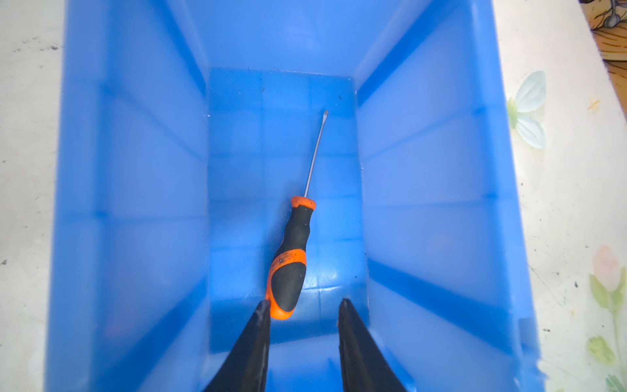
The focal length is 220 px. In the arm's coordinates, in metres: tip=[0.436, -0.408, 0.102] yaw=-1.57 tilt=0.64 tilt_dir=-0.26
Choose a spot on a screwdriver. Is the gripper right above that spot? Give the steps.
Screwdriver: at (288, 267)
Going straight down, the gripper lands at: (288, 281)
Offset right in the picture: about 0.000 m
Offset up in the picture: about 0.008 m
Picture right, in the arm's axes = (cos(yaw), sin(yaw)) = (cos(-1.57), sin(-1.57)) = (0.001, -1.000)
Picture up, in the arm's axes = (-sin(yaw), cos(yaw)) = (1.000, 0.001)
Move = offset right * picture right + offset up * picture up = 0.000 * (0.001, -1.000) + 0.008 * (1.000, 0.001) = (0.008, 0.000) m
Goal = tip + move = (0.436, -0.408) + (0.008, 0.000) = (0.444, -0.408) m
Length of the move = sqrt(0.008^2 + 0.000^2) = 0.008 m
Lined up (within 0.02 m)? 0.008 < 0.02, so yes
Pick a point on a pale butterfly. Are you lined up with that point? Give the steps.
Pale butterfly: at (530, 98)
Going straight down, the gripper lands at: (288, 281)
Offset right in the picture: about 0.271 m
Offset up in the picture: about 0.166 m
Picture right, in the arm's axes = (cos(yaw), sin(yaw)) = (cos(-1.57), sin(-1.57)) = (0.001, -1.000)
Picture up, in the arm's axes = (-sin(yaw), cos(yaw)) = (1.000, 0.001)
Move = offset right * picture right + offset up * picture up = 0.271 * (0.001, -1.000) + 0.166 * (1.000, 0.001) = (0.166, -0.271) m
Goal = tip + move = (0.436, -0.408) + (0.166, -0.271) = (0.602, -0.679) m
Length of the move = sqrt(0.166^2 + (-0.271)^2) = 0.318 m
Lined up (within 0.02 m)? 0.318 >= 0.02, so no
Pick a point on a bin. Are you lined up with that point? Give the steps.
Bin: at (401, 247)
Going straight down, the gripper lands at: (288, 281)
Offset right in the picture: about 0.073 m
Offset up in the picture: about 0.022 m
Picture right, in the arm's axes = (cos(yaw), sin(yaw)) = (cos(-1.57), sin(-1.57)) = (0.001, -1.000)
Picture up, in the arm's axes = (-sin(yaw), cos(yaw)) = (1.000, 0.001)
Move = offset right * picture right + offset up * picture up = 0.073 * (0.001, -1.000) + 0.022 * (1.000, 0.001) = (0.022, -0.073) m
Goal = tip + move = (0.436, -0.408) + (0.022, -0.073) = (0.458, -0.481) m
Length of the move = sqrt(0.022^2 + (-0.073)^2) = 0.076 m
Lined up (within 0.02 m)? 0.076 >= 0.02, so no
